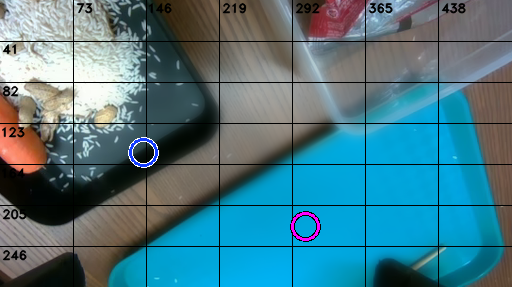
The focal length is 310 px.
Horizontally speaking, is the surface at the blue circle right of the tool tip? no
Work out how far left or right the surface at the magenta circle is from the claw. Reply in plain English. It's 0.086m right.
